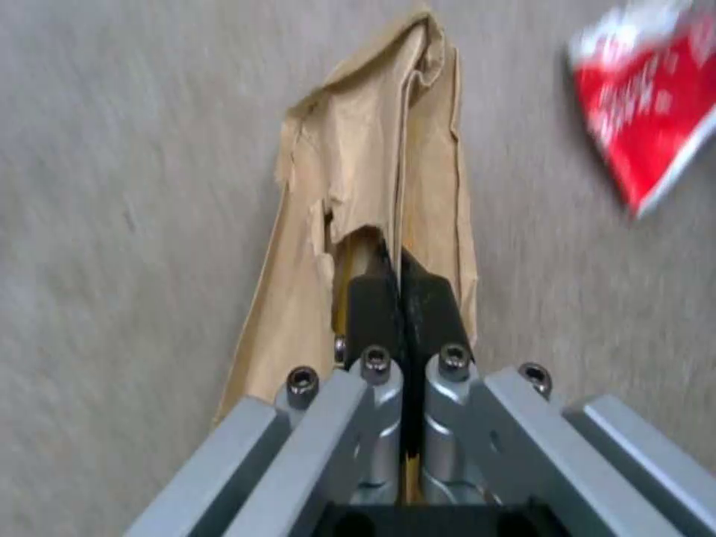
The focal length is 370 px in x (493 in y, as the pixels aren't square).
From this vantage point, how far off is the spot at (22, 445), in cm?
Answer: From the lens, the spot at (22, 445) is about 15.6 cm away.
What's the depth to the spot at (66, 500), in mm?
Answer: Looking through the camera, the spot at (66, 500) is about 151 mm away.
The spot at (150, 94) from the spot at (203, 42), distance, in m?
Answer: The distance separating the spot at (150, 94) and the spot at (203, 42) is roughly 0.048 m.
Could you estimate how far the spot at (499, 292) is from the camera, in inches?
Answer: The spot at (499, 292) is at a depth of 8.4 in.
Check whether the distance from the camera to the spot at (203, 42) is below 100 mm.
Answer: No
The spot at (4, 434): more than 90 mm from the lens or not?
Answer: Yes
